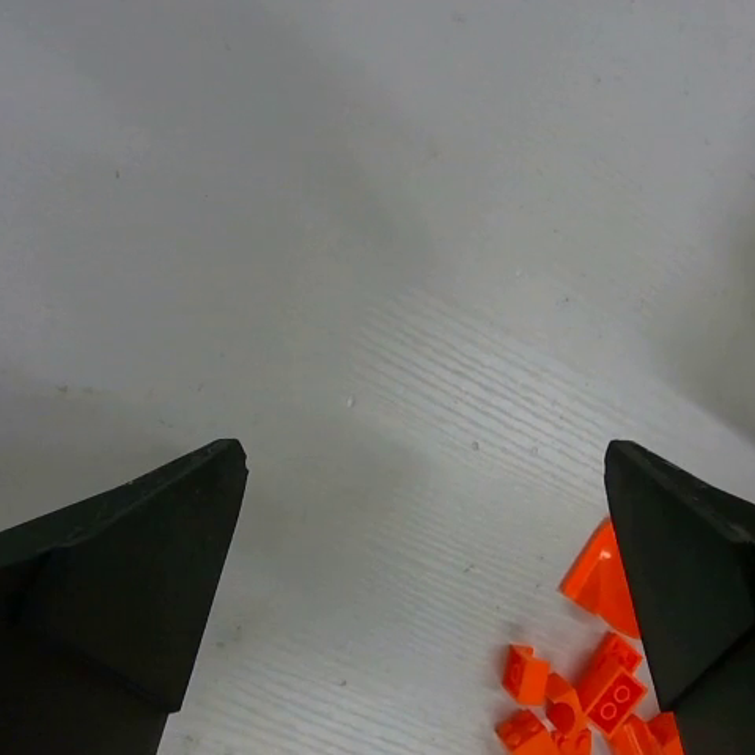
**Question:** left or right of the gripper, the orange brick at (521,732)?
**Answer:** right

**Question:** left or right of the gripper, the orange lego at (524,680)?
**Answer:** right

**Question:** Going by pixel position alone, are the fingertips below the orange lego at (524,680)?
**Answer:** no

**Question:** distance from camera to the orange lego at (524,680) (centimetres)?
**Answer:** 21.8

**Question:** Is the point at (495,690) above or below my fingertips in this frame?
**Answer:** below

